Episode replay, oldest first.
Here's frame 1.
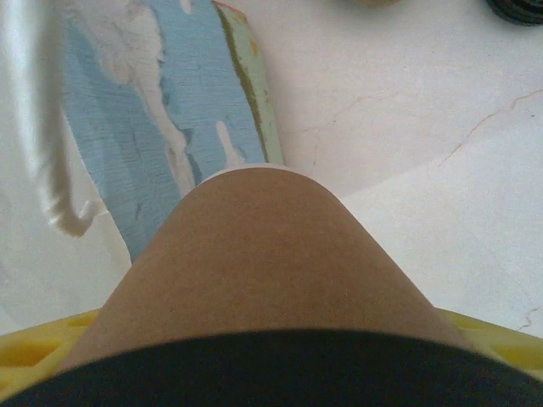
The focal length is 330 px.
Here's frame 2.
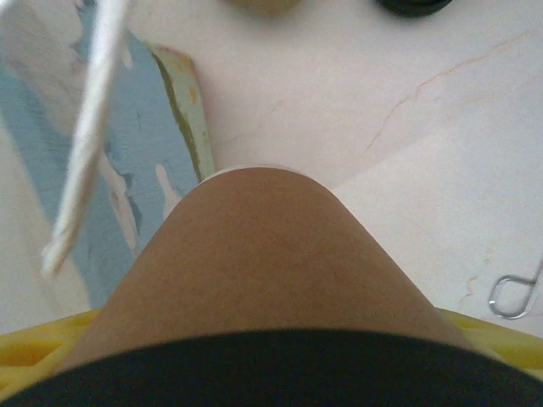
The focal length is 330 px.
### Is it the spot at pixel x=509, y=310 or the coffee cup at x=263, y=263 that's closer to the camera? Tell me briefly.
The coffee cup at x=263, y=263 is nearer.

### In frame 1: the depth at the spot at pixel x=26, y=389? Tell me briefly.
5.6 centimeters.

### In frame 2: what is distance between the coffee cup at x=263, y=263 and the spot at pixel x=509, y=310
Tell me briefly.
Best guess: 40.5 centimeters.

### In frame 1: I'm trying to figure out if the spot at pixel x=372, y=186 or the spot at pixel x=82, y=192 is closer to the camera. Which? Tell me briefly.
Closer: the spot at pixel x=372, y=186

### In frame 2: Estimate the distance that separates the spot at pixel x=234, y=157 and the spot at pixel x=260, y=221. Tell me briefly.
I get 29.0 centimeters.

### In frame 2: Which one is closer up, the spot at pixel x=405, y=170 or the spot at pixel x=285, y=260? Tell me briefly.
The spot at pixel x=285, y=260 is closer.

